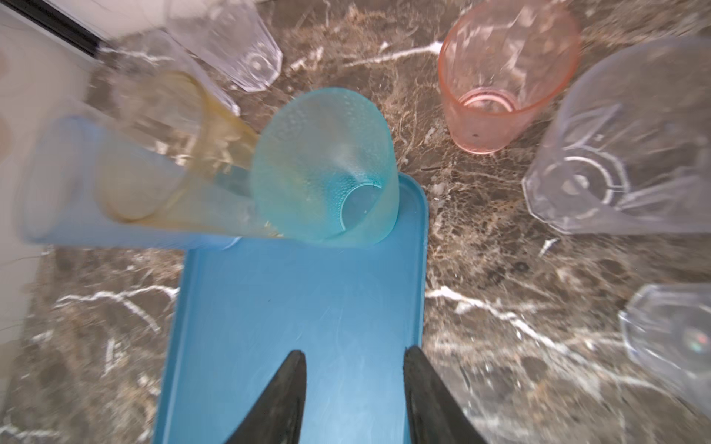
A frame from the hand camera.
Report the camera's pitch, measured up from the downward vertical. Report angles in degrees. 21 deg
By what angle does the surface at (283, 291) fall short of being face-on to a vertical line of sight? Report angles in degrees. 1 deg
